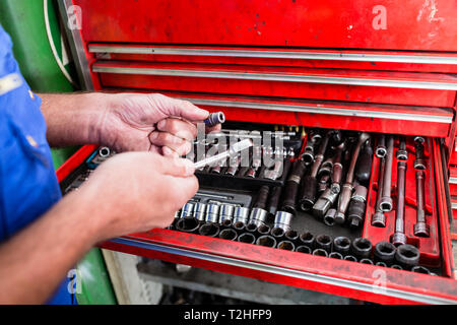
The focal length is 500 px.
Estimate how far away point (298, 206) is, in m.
0.821
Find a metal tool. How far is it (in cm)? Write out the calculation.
Pixel: (349, 181)
Endpoints: (337, 222), (363, 132)
Apparent span = √((363 − 337)² + (222 − 132)²) = 94 px
True span ≈ 15.0 cm
Distance = focal length × true span ÷ apparent span = 500 × 15.0 ÷ 94 = 79.8 cm
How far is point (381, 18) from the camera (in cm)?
77.3
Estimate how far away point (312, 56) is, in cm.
82.1
